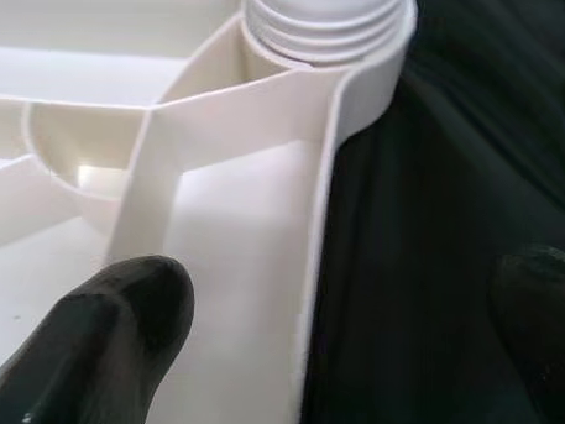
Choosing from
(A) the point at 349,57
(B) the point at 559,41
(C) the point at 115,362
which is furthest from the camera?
(B) the point at 559,41

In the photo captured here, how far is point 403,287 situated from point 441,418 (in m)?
0.04

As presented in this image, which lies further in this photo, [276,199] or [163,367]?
[276,199]

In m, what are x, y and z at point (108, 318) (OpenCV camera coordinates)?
(-0.025, 0.015, 0.071)

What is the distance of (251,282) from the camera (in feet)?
0.52

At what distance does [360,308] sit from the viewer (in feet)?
0.49

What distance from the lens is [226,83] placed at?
184mm

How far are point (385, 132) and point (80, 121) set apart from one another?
104mm

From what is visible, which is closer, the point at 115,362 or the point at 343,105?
the point at 115,362

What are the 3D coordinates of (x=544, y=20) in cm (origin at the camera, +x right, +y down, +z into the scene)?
(10.9, -8.0, 21.1)

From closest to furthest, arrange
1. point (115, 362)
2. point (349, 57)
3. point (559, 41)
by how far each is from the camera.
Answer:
point (115, 362) < point (349, 57) < point (559, 41)

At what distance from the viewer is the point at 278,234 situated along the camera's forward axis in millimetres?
165

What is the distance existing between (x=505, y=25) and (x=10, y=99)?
0.615ft

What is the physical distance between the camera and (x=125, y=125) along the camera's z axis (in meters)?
0.16

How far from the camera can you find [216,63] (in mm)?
179

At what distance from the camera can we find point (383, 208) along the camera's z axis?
0.17 meters

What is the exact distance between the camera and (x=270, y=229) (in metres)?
0.17

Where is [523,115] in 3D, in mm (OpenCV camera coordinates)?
(89, -35, 185)

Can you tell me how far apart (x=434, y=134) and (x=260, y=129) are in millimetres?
63

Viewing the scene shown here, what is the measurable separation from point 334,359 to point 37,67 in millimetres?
163

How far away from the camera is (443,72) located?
0.20 metres

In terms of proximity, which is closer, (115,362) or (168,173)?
(115,362)
